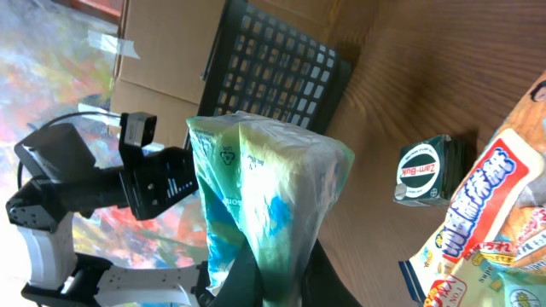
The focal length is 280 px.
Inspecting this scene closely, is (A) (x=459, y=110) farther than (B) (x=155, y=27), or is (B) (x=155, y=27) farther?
(B) (x=155, y=27)

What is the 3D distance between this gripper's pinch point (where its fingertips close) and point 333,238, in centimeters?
37.4

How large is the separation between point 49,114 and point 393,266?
1171mm

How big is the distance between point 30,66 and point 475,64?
1.188m

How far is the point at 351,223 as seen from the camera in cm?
40.1

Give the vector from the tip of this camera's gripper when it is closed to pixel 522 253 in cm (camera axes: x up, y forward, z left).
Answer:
(-1.5, 4.1, -12.5)

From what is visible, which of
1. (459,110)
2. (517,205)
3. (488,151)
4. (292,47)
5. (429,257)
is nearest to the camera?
(517,205)

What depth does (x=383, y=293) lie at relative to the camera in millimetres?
301

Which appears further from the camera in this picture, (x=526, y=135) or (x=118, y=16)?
(x=118, y=16)

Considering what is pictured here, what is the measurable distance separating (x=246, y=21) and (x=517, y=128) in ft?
1.460

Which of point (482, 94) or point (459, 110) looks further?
point (459, 110)

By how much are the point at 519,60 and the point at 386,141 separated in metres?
0.170

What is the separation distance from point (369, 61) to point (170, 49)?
65.3 centimetres

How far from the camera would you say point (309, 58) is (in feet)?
1.763

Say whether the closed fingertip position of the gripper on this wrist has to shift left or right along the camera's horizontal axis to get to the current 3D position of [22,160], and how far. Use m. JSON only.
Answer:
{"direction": "left", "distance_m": 0.323}

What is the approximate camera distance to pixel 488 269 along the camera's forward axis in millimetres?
157

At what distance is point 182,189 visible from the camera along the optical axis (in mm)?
365

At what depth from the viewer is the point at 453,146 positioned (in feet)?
0.814

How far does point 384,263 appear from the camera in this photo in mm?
312

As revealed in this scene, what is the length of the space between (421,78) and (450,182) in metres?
0.162

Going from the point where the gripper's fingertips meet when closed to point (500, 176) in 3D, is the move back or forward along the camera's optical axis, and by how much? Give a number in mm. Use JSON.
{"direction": "forward", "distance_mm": 55}

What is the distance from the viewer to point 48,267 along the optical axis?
46.4cm

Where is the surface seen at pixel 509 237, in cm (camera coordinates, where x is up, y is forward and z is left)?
(-4.4, 14.2, -12.4)

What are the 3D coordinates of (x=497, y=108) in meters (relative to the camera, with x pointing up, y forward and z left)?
(0.037, 0.233, -0.193)

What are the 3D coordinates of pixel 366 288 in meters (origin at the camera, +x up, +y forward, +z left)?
(-0.163, 0.330, -0.115)

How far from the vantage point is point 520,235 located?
0.443 ft

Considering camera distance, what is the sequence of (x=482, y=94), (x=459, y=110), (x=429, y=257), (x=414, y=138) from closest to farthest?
(x=429, y=257) → (x=482, y=94) → (x=459, y=110) → (x=414, y=138)
